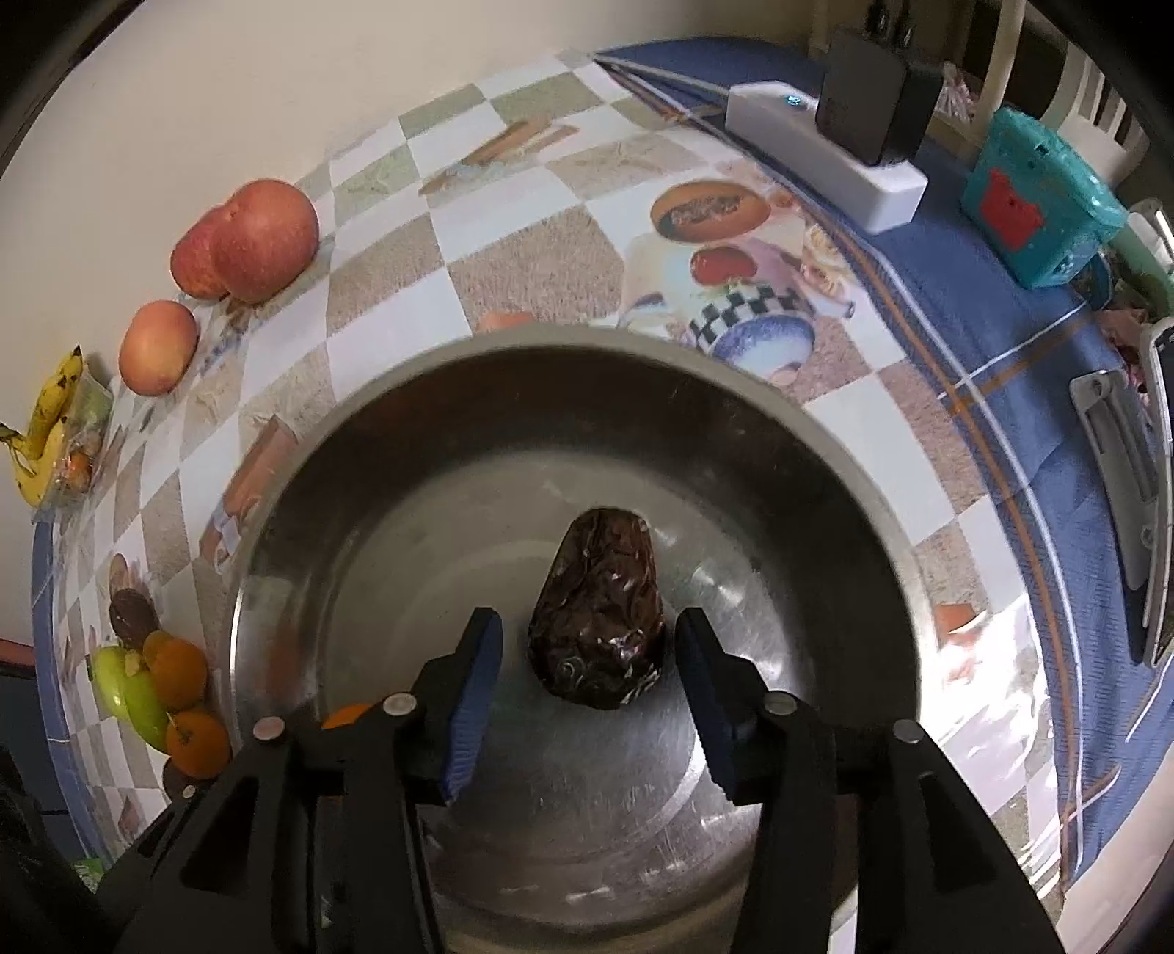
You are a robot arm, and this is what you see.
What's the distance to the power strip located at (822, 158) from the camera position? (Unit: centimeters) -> 14.4 cm or so.
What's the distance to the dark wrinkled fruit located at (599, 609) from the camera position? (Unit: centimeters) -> 10.7 cm or so.
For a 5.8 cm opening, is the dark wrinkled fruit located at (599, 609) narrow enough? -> Yes
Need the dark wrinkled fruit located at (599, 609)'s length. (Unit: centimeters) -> Roughly 5.4 cm at its longest.
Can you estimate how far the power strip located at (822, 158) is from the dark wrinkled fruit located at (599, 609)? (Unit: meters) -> About 0.224 m.
